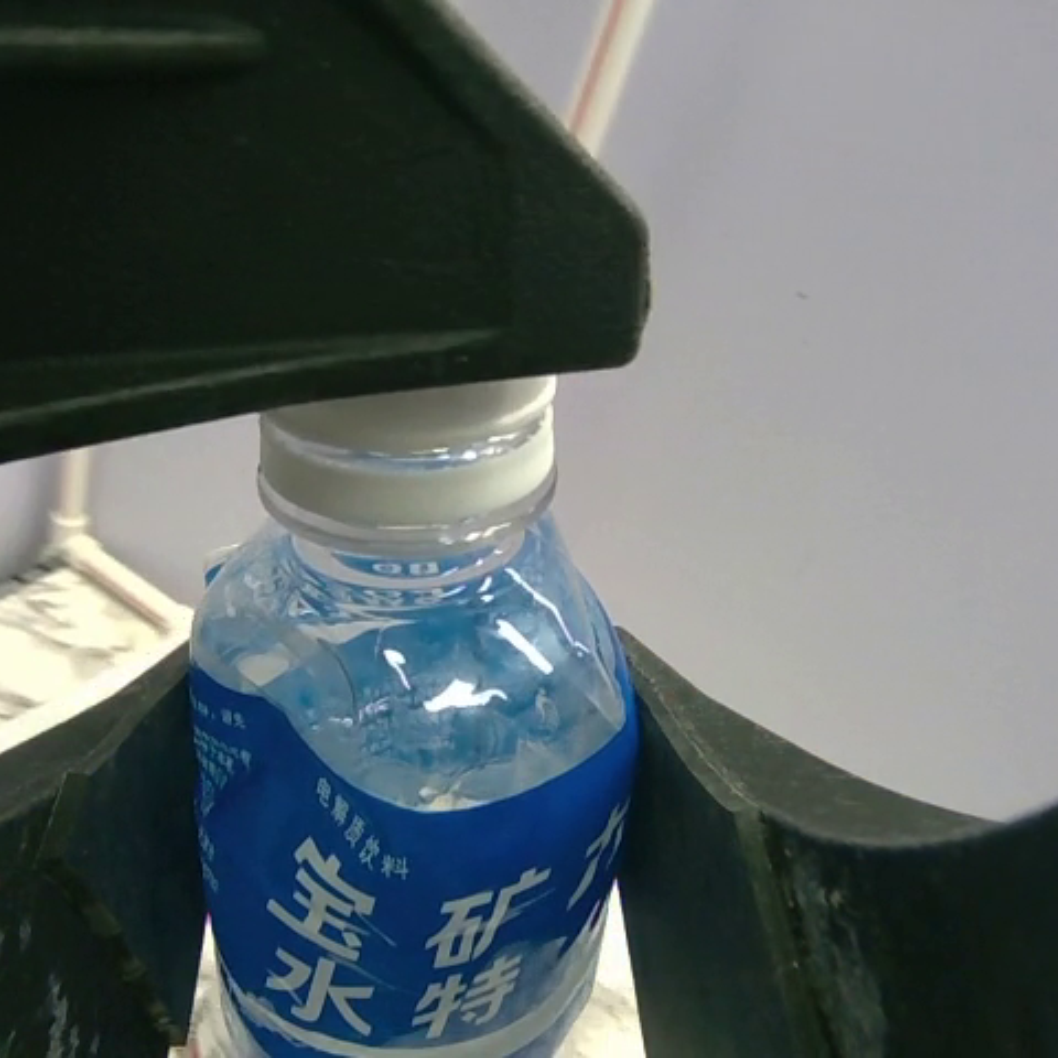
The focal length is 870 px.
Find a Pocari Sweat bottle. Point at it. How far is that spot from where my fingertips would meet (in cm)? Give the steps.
Where the fingertips would meet: at (422, 649), depth ≈ 14.9 cm
Pocari Sweat bottle: at (413, 693), depth ≈ 9.2 cm
Forward = object depth - fingertip depth = 9.2 - 14.9 = -5.7 cm
Right of the fingertips ≈ 0.1 cm
Down from the fingertips ≈ -0.3 cm
Straight-line distance = sqrt(forward^2 + right^2 + down^2) = sqrt((-5.7)^2 + 0.1^2 + (-0.3)^2) = 5.7 cm
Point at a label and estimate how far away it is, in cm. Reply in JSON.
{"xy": [384, 931], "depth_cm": 9.4}
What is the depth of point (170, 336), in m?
0.063
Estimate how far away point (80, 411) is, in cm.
5.8
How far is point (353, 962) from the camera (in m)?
0.097
